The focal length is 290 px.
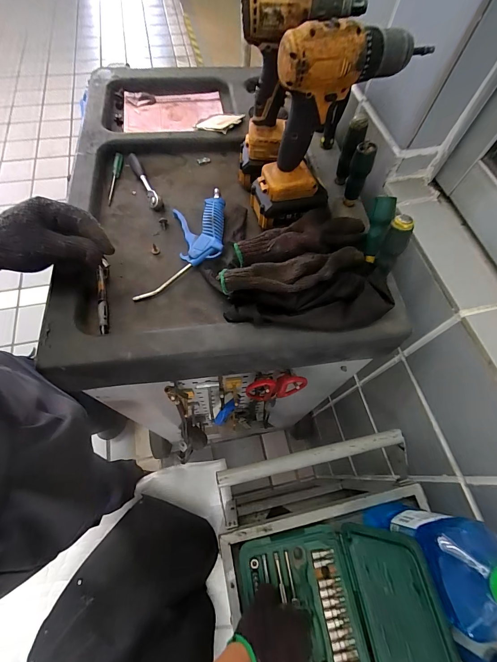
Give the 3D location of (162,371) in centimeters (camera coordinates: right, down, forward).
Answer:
(-11.2, 5.2, 38.4)

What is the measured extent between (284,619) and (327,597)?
0.336 ft

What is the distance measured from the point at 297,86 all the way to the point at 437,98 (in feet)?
0.70

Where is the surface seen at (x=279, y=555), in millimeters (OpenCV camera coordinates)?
(51, 369, 485)

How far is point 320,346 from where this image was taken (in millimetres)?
381

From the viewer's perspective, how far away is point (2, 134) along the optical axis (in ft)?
6.60

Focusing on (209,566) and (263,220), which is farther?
(209,566)

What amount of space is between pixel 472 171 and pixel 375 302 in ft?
0.93

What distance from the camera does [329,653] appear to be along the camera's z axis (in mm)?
437

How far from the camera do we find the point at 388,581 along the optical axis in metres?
0.41

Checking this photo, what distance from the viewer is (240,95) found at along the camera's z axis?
658 millimetres

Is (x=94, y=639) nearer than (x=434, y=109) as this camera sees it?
No

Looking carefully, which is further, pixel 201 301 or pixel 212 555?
pixel 212 555

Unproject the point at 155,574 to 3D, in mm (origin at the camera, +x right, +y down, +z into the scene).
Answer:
(-288, 755, 914)

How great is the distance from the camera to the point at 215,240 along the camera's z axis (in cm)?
44.8

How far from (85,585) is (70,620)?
0.11m

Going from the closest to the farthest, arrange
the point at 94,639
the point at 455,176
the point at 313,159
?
the point at 455,176 < the point at 313,159 < the point at 94,639

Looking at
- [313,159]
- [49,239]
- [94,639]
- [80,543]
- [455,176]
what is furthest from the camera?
[80,543]

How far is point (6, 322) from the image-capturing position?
1414 mm

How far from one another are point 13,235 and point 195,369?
0.26 meters

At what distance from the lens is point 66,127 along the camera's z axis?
203.8cm

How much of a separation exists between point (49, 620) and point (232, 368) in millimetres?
1134

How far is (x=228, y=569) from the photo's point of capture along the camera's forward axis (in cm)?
46.9
